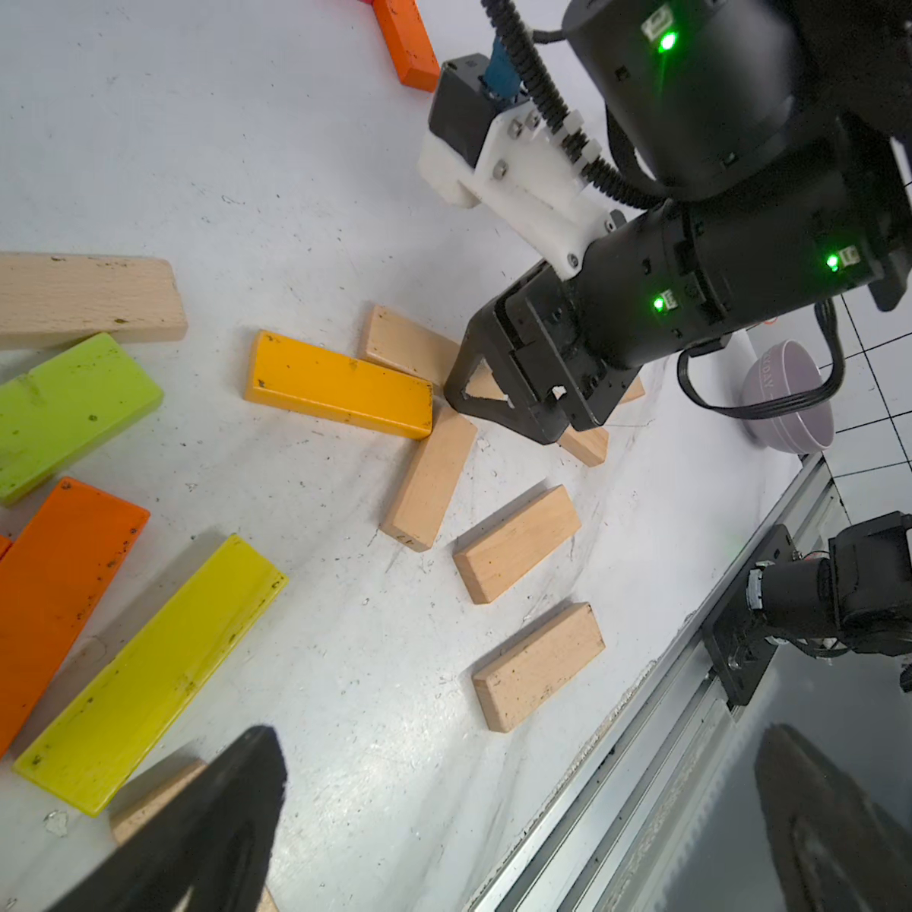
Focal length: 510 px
How much further along its pointing direction must the tool tip go to reach the level of the green block @ (44, 414)?
Options: 4.0 inches | 14.0 inches | 7.5 inches
Answer: 4.0 inches
How much further along its pointing direction must the tool tip go to reach the level of the yellow block @ (148, 679)?
Options: 2.5 inches | 1.3 inches | 8.9 inches | 4.7 inches
Answer: 2.5 inches
image from the wrist: is it up or down to get on the green block @ (44, 414)
Options: up | down
Answer: up
Which way should I jog the tool to line it up with the yellow block @ (148, 679), left or right?
Options: right | left
Answer: left
To grab the green block @ (44, 414), do I steer left or right?
Options: left | right
Answer: left
